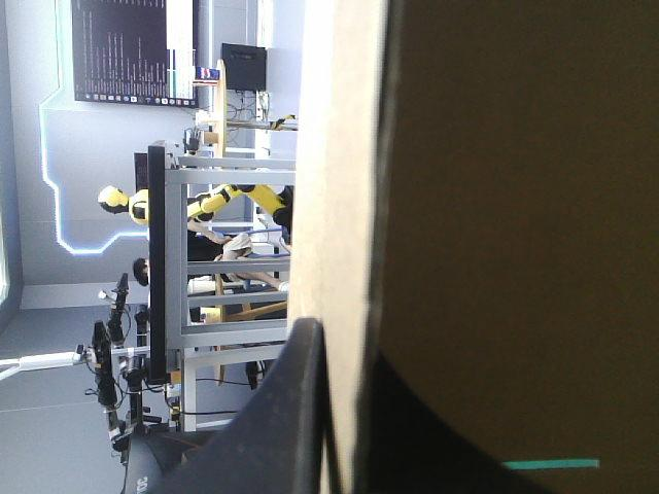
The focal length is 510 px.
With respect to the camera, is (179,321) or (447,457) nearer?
(447,457)

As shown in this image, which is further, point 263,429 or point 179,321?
point 179,321

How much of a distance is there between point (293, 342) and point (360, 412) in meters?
0.027

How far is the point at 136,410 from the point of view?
2.053ft

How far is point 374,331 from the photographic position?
0.102m

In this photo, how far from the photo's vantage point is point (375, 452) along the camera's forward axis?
67 millimetres

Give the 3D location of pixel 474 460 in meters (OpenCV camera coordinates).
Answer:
(0.018, 0.030, 0.064)

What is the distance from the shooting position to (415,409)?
79 mm

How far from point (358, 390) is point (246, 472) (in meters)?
0.026

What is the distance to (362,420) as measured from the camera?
76mm

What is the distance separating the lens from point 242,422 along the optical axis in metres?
0.076

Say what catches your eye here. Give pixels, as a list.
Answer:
- box (516, 205)

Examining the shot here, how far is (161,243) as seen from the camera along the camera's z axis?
0.573 metres

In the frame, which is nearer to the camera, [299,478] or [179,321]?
[299,478]

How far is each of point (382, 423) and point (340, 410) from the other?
0.51 inches

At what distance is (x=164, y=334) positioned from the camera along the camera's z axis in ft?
1.982

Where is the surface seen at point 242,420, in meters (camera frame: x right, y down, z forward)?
(-0.012, 0.030, 0.077)
